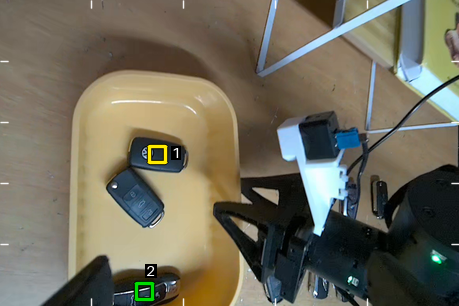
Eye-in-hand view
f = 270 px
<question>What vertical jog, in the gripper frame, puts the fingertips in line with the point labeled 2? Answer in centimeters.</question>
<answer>down by 19.6</answer>
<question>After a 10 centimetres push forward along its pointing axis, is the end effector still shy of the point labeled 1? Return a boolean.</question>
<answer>True</answer>
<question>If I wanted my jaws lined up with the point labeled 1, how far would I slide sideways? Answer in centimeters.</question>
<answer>left by 9.3</answer>
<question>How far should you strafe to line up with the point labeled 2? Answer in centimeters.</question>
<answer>left by 10.0</answer>
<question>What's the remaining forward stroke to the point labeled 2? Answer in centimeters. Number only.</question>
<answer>11.2</answer>
